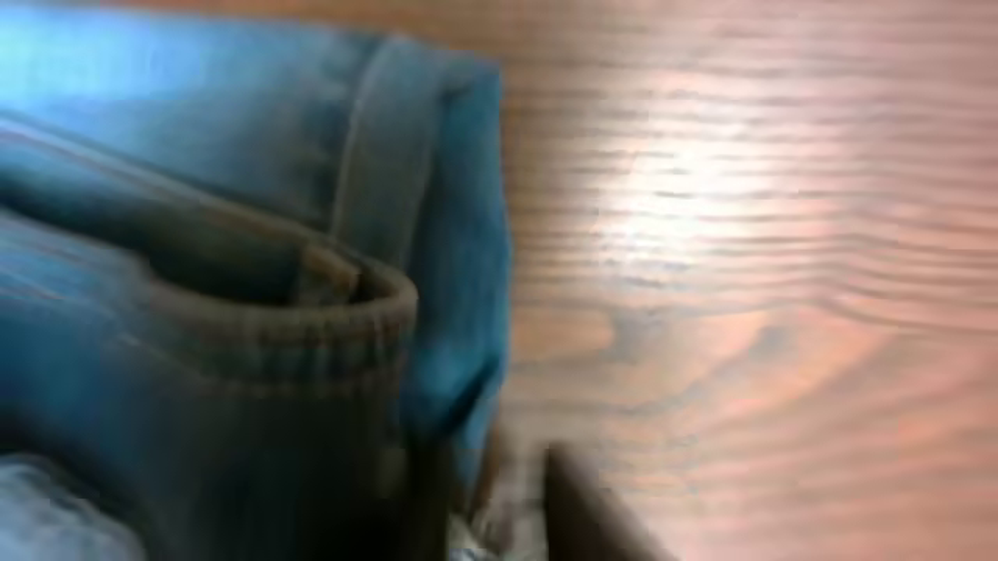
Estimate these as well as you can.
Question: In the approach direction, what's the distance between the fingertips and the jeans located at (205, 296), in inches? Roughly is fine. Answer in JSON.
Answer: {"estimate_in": 2}

